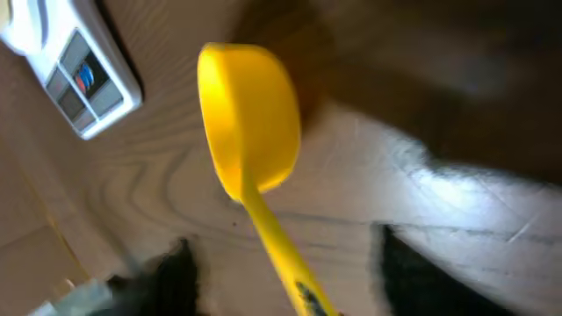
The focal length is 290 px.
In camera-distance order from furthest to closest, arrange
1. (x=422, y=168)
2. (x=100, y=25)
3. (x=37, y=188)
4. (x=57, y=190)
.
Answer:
(x=37, y=188) → (x=57, y=190) → (x=100, y=25) → (x=422, y=168)

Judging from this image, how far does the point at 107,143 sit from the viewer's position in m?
0.310

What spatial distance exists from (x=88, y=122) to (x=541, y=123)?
324 millimetres

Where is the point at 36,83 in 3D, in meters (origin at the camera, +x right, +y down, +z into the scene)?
(-0.322, -0.097, 0.376)

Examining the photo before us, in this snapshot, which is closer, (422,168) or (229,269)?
(422,168)

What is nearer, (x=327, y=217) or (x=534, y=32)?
(x=534, y=32)

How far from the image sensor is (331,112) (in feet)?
0.418

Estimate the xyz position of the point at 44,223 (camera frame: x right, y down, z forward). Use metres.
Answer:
(-0.687, 0.196, 0.828)

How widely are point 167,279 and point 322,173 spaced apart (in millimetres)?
92

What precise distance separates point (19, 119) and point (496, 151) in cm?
72.0

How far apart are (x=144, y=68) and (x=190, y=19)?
68mm

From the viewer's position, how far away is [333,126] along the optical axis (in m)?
0.130

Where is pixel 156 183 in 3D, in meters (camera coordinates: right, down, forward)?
(-0.117, 0.026, 0.274)

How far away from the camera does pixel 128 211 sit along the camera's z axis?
36.4 cm

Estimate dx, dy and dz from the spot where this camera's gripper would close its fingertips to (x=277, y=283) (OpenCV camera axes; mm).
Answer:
(-1, 62, 122)

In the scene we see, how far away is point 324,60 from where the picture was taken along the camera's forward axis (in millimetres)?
119

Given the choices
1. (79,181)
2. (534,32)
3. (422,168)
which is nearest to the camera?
(534,32)

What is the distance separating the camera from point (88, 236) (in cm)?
61.1

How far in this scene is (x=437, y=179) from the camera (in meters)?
0.111

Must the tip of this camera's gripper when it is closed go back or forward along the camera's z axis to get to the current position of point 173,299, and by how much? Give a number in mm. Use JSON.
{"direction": "back", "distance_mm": 18}

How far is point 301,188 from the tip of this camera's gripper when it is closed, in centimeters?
6.8

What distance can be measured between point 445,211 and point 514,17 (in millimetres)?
71

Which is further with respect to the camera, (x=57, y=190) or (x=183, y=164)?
(x=57, y=190)

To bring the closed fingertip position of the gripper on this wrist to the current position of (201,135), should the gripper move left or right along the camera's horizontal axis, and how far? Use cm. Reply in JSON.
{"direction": "left", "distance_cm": 5.2}

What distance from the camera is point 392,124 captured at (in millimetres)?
113

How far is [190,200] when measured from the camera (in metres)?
0.246

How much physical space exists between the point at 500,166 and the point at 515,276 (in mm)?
47
